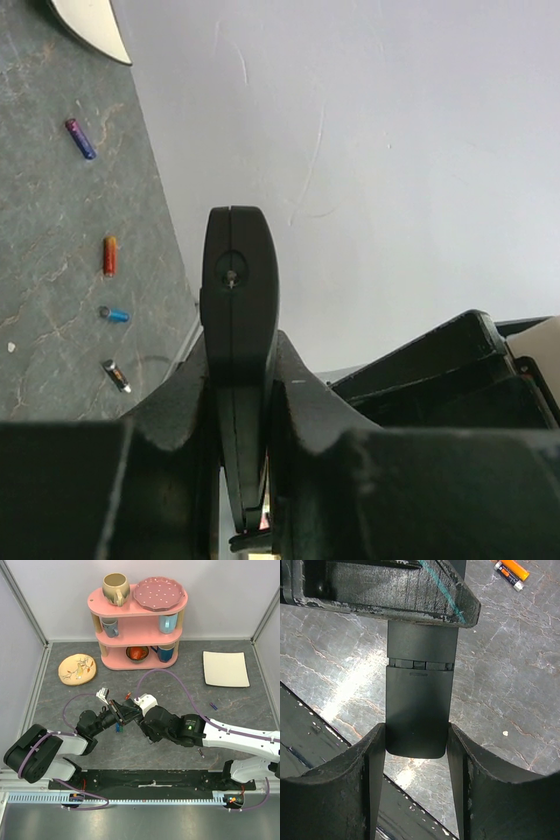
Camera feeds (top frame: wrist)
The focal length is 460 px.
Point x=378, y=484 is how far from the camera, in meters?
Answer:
0.032 m.
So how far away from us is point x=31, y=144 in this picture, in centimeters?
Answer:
35.6 cm.
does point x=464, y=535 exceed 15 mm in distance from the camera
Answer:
Yes.
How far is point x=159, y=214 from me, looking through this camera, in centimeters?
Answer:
66.8 cm.
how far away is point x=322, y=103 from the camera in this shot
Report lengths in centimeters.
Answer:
72.3 cm.
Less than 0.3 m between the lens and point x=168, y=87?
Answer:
No.
